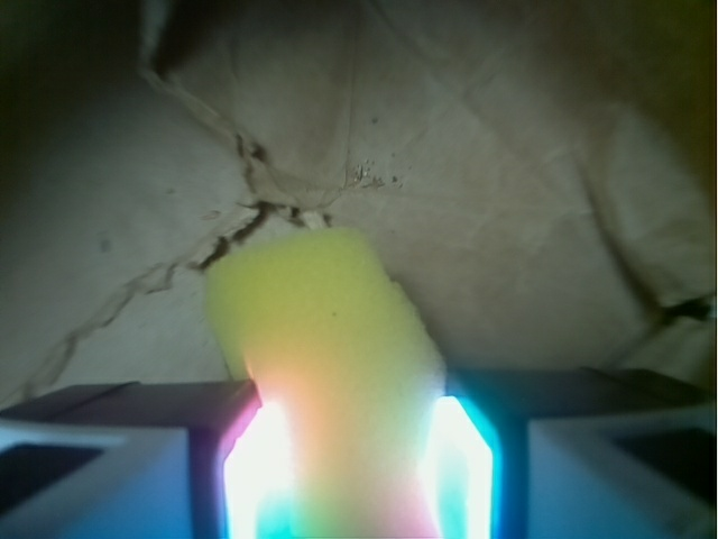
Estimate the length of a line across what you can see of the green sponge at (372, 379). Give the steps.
Physical span ≈ 3.4 cm
Edge pixels: (286, 413), (437, 354)
Apparent span = √((437 - 286)² + (413 - 354)²) = 162 px
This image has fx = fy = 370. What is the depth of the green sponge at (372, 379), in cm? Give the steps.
Depth = focal length × physical span / apparent span = 370 × 3.4 / 162 = 7.8 cm
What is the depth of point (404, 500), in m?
0.07
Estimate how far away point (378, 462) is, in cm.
7.5
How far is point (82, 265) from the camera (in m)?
0.08
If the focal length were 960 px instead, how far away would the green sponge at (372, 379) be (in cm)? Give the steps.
Depth = focal length × physical span / apparent span = 960 × 3.4 / 162 = 20.1 cm
